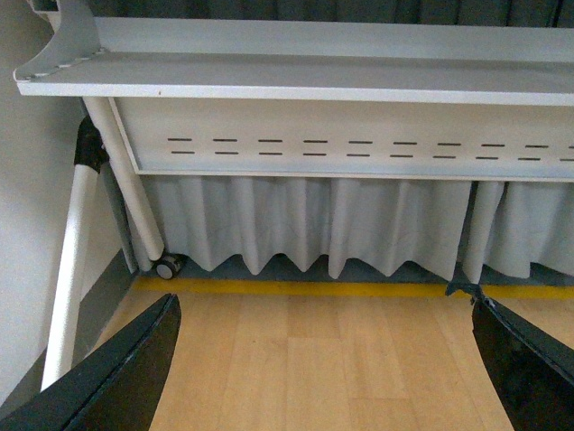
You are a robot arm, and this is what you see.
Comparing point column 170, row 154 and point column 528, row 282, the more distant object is point column 528, row 282.
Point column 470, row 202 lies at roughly 0.846 m from the camera.
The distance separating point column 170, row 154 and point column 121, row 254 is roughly 0.325 m.
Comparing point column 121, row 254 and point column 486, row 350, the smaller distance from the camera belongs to point column 486, row 350.
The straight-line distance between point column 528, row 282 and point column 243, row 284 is 0.745 m.
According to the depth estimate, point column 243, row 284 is 0.910 m from the camera.
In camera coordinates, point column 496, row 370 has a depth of 0.085 m.
